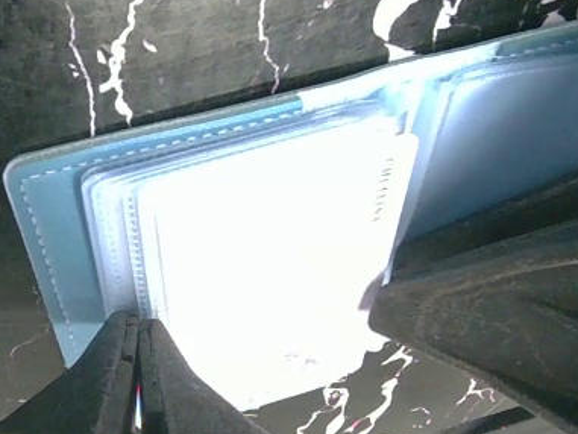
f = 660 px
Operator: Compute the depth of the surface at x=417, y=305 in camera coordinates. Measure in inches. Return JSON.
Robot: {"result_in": 6.3}
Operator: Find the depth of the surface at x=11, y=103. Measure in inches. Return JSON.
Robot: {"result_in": 4.2}
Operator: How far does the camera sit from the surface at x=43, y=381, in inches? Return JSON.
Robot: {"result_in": 6.3}
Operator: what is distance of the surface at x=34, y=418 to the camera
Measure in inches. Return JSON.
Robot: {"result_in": 3.2}
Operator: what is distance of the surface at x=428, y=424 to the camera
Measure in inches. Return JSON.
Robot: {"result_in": 11.4}
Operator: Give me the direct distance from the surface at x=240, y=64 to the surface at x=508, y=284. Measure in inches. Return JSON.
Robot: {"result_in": 2.9}
